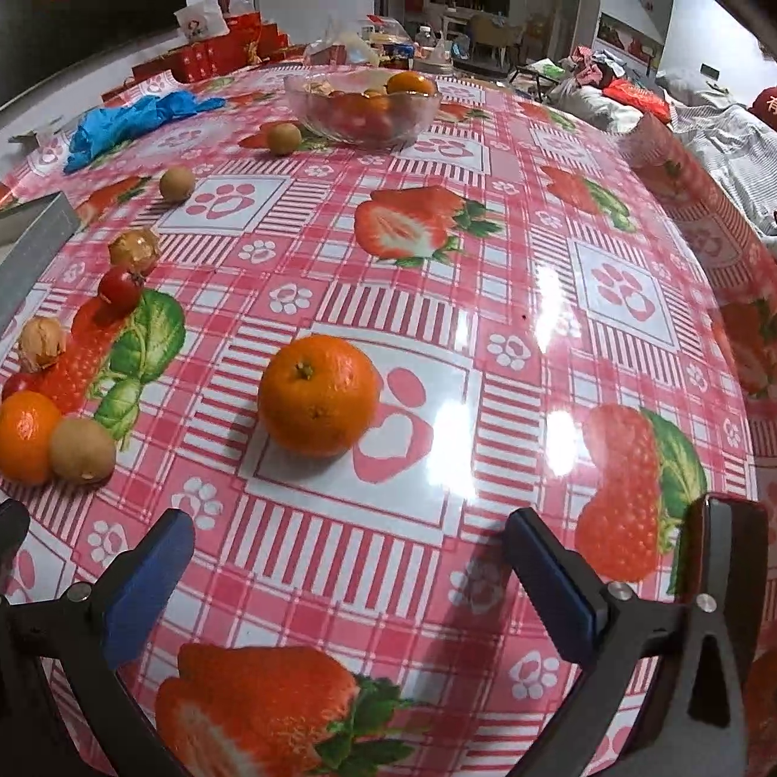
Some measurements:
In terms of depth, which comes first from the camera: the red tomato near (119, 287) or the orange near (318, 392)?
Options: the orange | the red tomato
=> the orange
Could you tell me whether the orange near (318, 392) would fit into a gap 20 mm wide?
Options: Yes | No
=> No
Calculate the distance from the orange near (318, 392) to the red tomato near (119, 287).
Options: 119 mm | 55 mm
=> 119 mm
